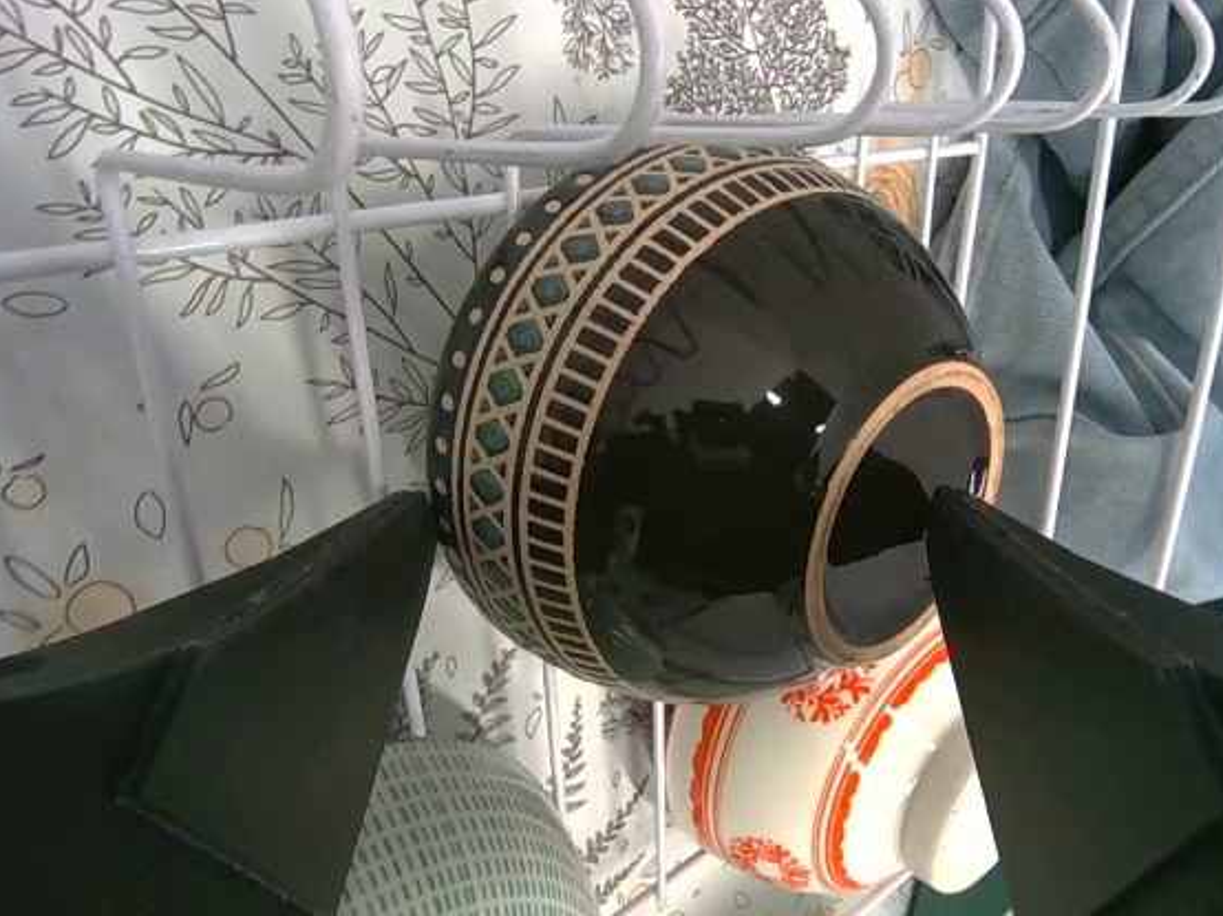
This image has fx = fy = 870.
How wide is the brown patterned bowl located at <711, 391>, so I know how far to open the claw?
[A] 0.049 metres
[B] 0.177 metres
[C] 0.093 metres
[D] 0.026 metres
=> [C] 0.093 metres
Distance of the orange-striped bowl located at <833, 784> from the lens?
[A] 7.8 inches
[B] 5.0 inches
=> [A] 7.8 inches
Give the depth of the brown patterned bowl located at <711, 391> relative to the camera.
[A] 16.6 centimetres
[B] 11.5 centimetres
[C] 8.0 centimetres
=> [B] 11.5 centimetres
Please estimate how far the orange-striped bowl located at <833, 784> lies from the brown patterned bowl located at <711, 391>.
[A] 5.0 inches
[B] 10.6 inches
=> [A] 5.0 inches
